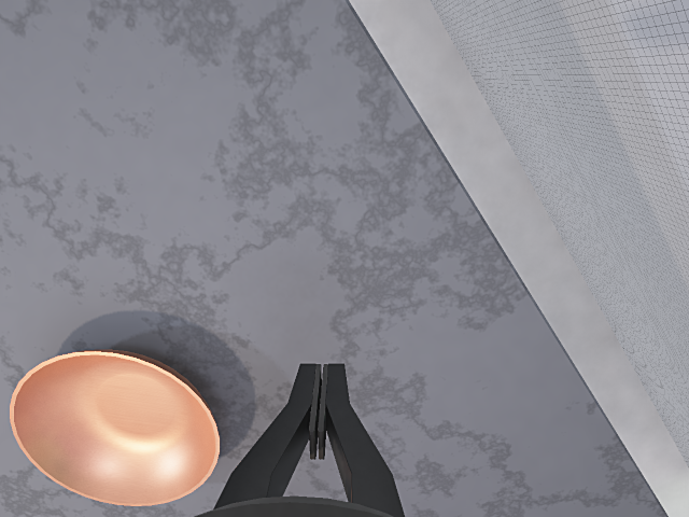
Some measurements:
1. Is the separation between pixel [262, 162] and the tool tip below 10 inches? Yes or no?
Yes.
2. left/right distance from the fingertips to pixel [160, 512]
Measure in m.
Probably 0.178 meters left.
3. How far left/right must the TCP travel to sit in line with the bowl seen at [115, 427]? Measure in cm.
Looks like 19.7 centimeters left.
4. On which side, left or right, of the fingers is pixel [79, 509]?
Left.
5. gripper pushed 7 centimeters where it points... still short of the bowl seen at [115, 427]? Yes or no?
Yes.
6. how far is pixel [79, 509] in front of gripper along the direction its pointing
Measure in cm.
It's 15.6 centimeters.
